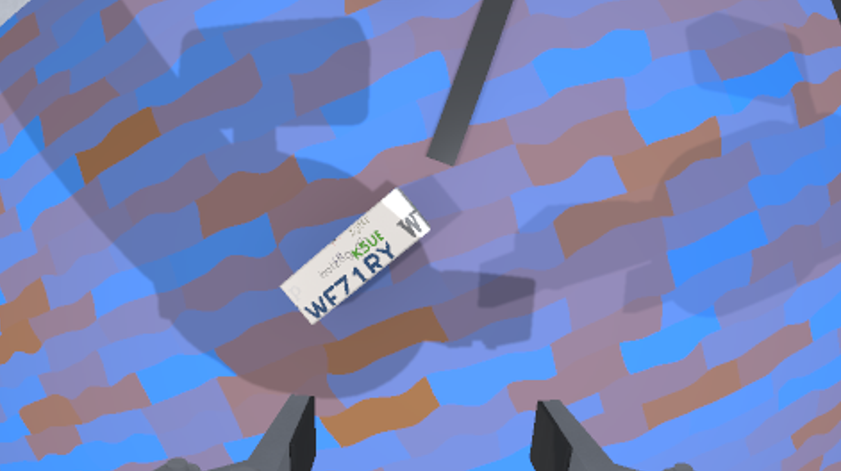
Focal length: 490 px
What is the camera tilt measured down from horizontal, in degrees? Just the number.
84
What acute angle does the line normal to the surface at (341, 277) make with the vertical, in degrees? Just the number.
0
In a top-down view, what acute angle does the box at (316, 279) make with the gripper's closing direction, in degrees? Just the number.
41
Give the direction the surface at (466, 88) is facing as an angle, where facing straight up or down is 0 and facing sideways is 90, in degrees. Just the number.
0
